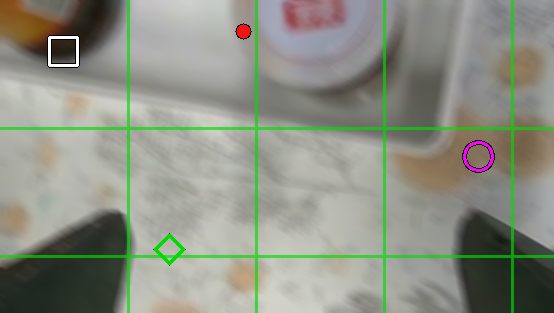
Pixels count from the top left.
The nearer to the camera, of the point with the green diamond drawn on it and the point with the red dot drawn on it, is the point with the red dot drawn on it.
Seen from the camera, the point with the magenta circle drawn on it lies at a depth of 30.7 cm.
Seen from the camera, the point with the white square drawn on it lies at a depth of 32.5 cm.
